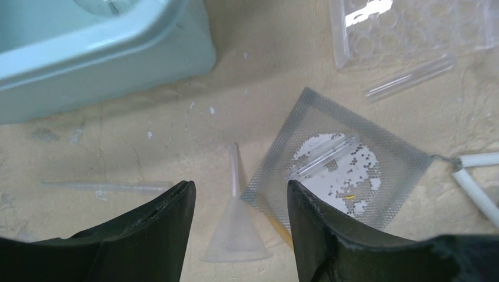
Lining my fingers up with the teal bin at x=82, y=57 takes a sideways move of 0.07 m to the left.
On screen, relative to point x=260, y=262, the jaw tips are higher.
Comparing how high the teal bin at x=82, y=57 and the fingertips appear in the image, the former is higher.
